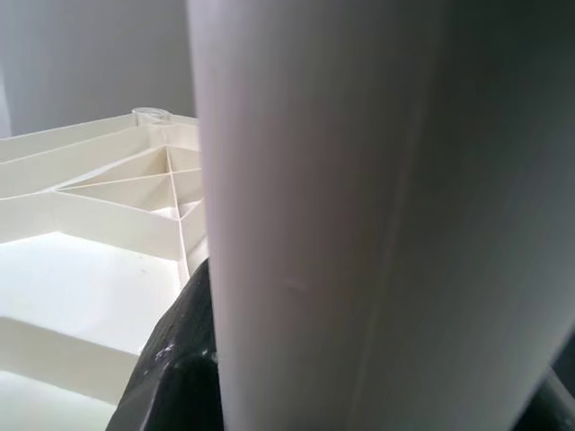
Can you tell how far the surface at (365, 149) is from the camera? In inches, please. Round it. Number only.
2
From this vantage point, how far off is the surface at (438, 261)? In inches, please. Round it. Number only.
2
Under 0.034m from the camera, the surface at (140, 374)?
no
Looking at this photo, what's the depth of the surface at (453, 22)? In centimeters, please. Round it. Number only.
4
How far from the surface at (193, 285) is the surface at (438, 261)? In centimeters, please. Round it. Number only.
5
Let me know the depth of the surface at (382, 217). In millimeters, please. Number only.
49
